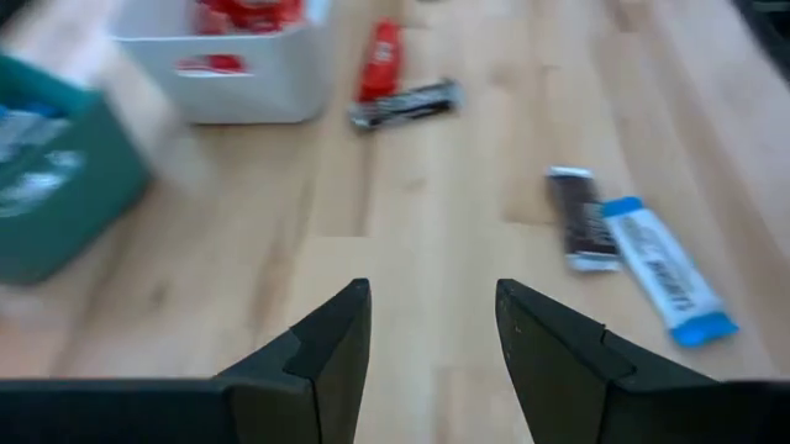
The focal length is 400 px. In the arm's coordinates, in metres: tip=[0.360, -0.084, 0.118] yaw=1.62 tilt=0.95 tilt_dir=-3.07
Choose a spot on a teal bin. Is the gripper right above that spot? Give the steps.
Teal bin: pixel (72, 179)
Spot straight below the gripper: (427, 391)
Offset right in the picture ≈ -0.205 m
Offset up in the picture ≈ 0.110 m
Picture right, in the arm's axes = (cos(yaw), sin(yaw)) = (cos(1.62), sin(1.62)) = (-0.049, 0.999)
Picture up, in the arm's axes = (-sin(yaw), cos(yaw)) = (-0.999, -0.049)
Move = offset right × picture right + offset up × picture up = -0.205 × (-0.049, 0.999) + 0.110 × (-0.999, -0.049) = (-0.100, -0.210) m
New position = tip + move = (0.360, -0.084) + (-0.100, -0.210) = (0.260, -0.294) m
Length of the move = √((-0.100)² + (-0.210)²) = 0.233 m
Lined up (within 0.02 m)? 0.233 ≥ 0.02, so no
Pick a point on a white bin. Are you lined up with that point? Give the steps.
White bin: pixel (275, 94)
Spot straight below the gripper: (427, 391)
Offset right in the picture ≈ -0.101 m
Offset up in the picture ≈ 0.195 m
Picture right, in the arm's axes = (cos(yaw), sin(yaw)) = (cos(1.62), sin(1.62)) = (-0.049, 0.999)
Picture up, in the arm's axes = (-sin(yaw), cos(yaw)) = (-0.999, -0.049)
Move = offset right × picture right + offset up × picture up = -0.101 × (-0.049, 0.999) + 0.195 × (-0.999, -0.049) = (-0.190, -0.110) m
New position = tip + move = (0.360, -0.084) + (-0.190, -0.110) = (0.170, -0.194) m
Length of the move = √((-0.190)² + (-0.110)²) = 0.220 m
Lined up (within 0.02 m)? 0.220 ≥ 0.02, so no
